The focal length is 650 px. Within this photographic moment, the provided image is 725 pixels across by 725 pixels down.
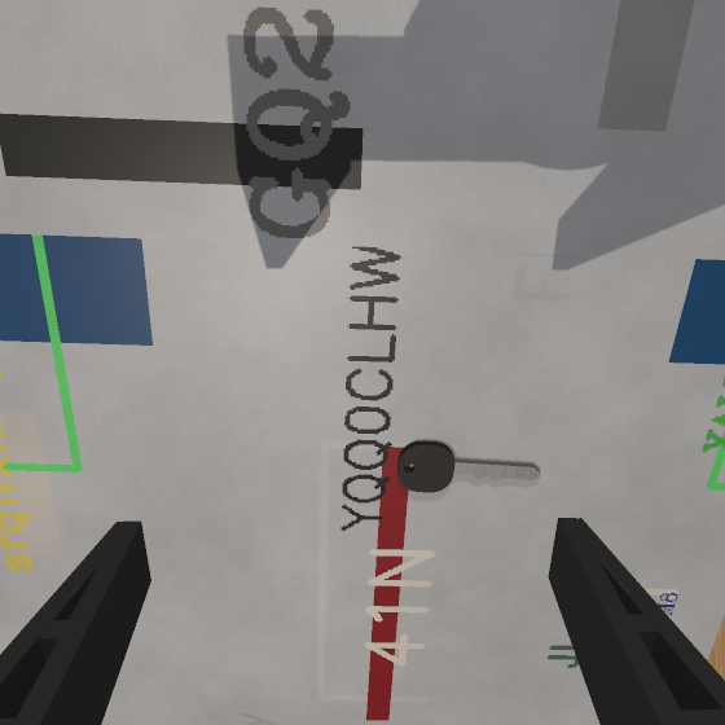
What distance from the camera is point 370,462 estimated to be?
244 mm

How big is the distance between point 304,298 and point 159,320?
0.050 meters

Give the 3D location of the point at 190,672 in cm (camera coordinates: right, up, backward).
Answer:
(-7.6, -13.8, -29.0)

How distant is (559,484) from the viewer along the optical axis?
0.249m

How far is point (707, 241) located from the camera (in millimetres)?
209

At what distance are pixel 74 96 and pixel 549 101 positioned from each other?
13.8 cm

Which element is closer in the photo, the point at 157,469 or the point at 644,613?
the point at 644,613

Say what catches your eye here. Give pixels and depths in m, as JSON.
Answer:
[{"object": "key", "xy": [444, 466], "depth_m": 0.241}]

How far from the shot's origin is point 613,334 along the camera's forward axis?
0.730ft

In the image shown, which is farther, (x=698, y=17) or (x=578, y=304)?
(x=578, y=304)

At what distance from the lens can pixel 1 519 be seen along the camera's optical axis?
0.254 metres

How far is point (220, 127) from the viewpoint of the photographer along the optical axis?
0.634 ft

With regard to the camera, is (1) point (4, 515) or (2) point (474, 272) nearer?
(2) point (474, 272)

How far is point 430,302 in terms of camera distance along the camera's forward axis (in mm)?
217

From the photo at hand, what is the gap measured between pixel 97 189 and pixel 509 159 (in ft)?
0.414

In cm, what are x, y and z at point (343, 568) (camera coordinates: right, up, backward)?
(-0.8, -8.4, -26.6)

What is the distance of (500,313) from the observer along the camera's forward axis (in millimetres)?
219

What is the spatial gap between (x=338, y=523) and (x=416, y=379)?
69mm
